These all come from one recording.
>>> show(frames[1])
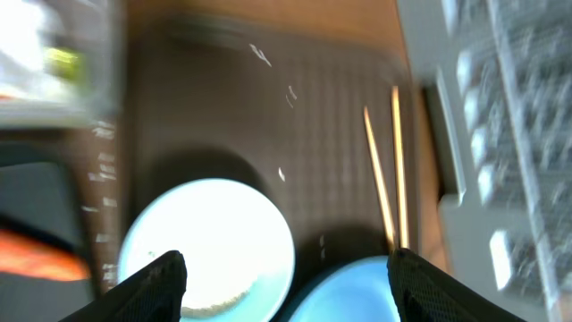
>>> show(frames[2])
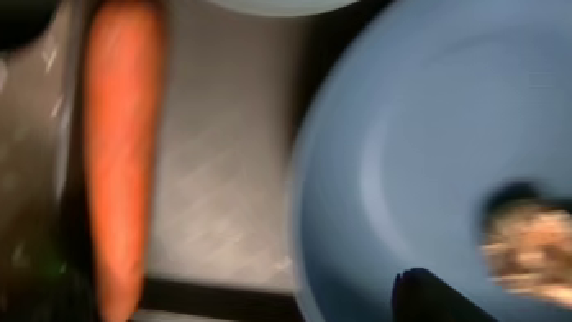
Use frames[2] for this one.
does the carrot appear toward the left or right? left
